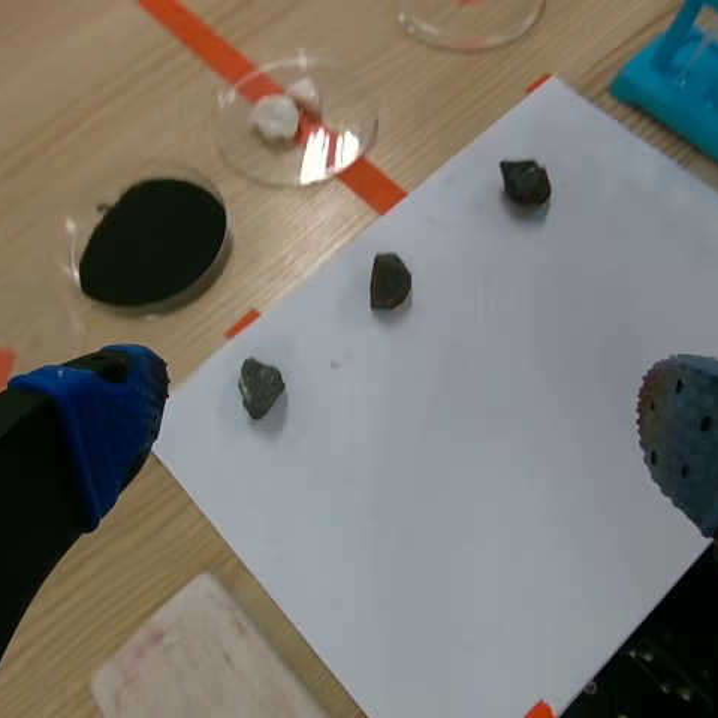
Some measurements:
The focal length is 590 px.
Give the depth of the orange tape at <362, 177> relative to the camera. 31.2 cm
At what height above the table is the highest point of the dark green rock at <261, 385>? 1.7 cm
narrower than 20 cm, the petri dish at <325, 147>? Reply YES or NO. YES
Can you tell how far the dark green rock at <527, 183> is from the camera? 28.9 cm
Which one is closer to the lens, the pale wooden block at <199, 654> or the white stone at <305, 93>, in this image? the pale wooden block
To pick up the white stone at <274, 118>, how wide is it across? 2.6 cm
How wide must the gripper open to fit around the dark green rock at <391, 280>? 1.8 cm
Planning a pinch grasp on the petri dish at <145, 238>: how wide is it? 8.6 cm
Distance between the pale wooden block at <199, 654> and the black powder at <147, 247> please 19.3 cm
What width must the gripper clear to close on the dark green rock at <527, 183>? 2.2 cm
